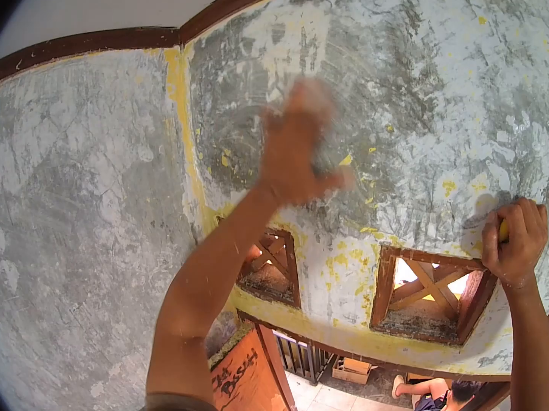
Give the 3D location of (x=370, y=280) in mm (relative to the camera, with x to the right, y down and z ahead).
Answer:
(154, 124, 344)

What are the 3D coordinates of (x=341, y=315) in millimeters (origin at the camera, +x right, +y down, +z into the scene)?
(128, 220, 411)

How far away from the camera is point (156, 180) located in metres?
0.436

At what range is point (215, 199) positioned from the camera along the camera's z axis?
19.91 inches

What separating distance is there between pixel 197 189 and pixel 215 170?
0.292ft

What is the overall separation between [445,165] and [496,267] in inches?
5.61

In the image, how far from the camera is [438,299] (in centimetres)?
31.5

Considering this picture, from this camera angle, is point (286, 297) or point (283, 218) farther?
point (286, 297)

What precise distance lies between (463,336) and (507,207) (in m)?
0.283

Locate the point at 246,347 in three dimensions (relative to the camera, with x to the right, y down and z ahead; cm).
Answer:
(-9.7, 42.2, 60.0)

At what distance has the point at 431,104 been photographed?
0.208 metres

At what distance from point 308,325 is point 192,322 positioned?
0.319 meters

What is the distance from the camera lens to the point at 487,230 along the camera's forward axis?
182 millimetres

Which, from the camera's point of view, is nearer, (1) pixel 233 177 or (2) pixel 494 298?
(2) pixel 494 298

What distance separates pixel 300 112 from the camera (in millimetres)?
314

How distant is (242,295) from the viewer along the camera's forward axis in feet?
1.976

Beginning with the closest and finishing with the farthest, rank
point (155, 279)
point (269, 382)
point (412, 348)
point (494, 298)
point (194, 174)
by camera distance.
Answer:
point (494, 298) < point (412, 348) < point (155, 279) < point (194, 174) < point (269, 382)

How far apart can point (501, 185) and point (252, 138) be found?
38.1 centimetres

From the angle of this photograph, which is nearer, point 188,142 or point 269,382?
point 188,142

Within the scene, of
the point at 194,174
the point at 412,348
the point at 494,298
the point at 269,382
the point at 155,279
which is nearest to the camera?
the point at 494,298

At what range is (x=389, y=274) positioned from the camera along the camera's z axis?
1.081 feet

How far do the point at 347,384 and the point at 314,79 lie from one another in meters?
2.847

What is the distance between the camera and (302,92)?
302 millimetres
